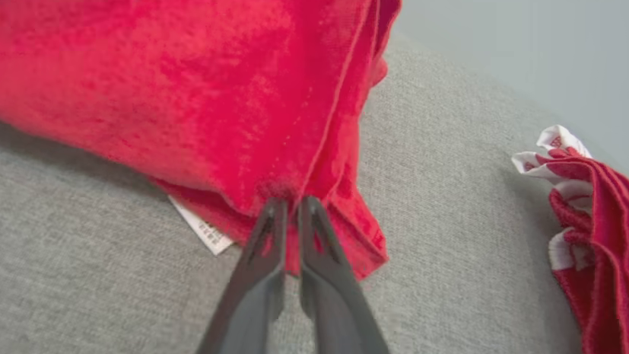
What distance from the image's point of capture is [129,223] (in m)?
0.112

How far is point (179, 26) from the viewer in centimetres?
10.6

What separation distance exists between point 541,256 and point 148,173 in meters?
0.188

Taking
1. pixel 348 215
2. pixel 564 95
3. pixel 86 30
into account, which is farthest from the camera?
pixel 564 95

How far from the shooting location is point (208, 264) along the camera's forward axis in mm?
117

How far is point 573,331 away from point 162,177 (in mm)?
188

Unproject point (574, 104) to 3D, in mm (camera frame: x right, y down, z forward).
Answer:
(430, -120, 657)

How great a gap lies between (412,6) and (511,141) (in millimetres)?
397

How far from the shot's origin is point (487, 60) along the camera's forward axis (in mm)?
623

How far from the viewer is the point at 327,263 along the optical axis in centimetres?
7.9

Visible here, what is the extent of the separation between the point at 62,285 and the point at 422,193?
0.485ft

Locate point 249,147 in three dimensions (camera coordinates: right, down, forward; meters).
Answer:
(-0.019, -0.009, 0.112)

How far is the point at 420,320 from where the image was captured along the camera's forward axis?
0.464ft

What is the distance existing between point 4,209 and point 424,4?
601mm

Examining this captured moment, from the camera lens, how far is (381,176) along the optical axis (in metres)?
0.175

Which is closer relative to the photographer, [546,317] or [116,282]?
[116,282]

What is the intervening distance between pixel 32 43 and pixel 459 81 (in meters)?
0.258

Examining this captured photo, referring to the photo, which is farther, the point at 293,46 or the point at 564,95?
the point at 564,95

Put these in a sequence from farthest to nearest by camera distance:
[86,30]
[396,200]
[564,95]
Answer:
[564,95], [396,200], [86,30]

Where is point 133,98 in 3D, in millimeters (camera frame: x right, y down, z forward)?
(-50, -22, 100)

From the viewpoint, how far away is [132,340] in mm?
96

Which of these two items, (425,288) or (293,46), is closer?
(293,46)

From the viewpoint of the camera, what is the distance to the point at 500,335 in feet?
0.509
